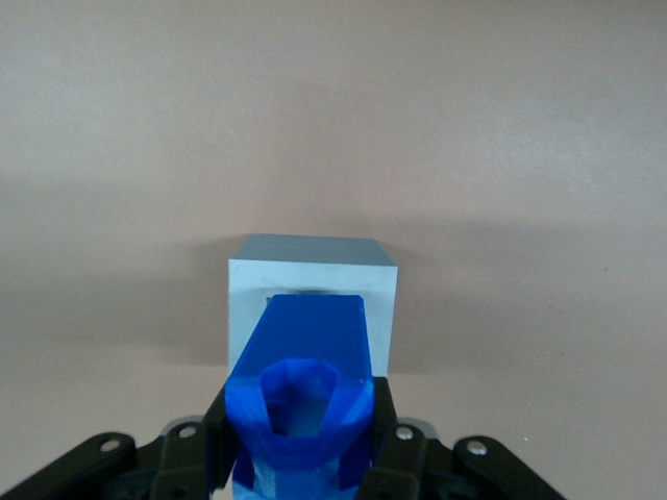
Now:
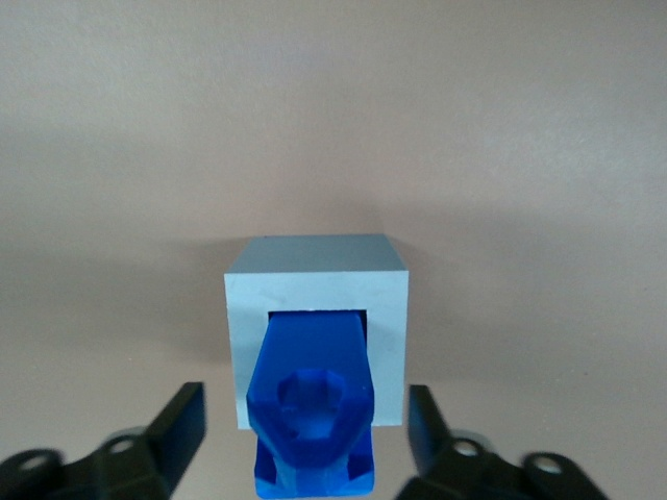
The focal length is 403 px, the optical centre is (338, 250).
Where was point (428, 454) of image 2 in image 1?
on the gripper
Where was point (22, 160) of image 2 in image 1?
[16, 201]
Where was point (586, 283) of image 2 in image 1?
[551, 269]
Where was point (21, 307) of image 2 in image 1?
[21, 340]
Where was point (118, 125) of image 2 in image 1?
[104, 161]
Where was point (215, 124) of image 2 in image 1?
[194, 152]
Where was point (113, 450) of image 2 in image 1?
on the gripper
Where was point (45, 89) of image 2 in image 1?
[34, 133]
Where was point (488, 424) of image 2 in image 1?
[476, 411]
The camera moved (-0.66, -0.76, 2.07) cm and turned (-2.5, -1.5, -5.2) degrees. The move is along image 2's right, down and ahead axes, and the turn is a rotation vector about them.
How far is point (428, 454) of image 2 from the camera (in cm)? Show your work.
In image 1: it moves with the camera, so can't triangulate
Estimated depth ≈ 11.6 cm
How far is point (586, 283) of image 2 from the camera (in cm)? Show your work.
In image 1: (551, 269)
Lens distortion: small
With the camera's turn undone = (551, 269) rotated by (2.5, 1.5, 5.2) degrees = (562, 272)
Disparity in x = 562 − 586 = -24 px
Pixels from centre = 562 − 338 = 224 px
Depth = (focal length × move right − pixels from centre × move ahead) / disparity = (403 × (-0.66) − 224 × 2.07) / (-24) = (-265.98 − 463.68) / (-24) = -729.66 / (-24) = 30.4 cm
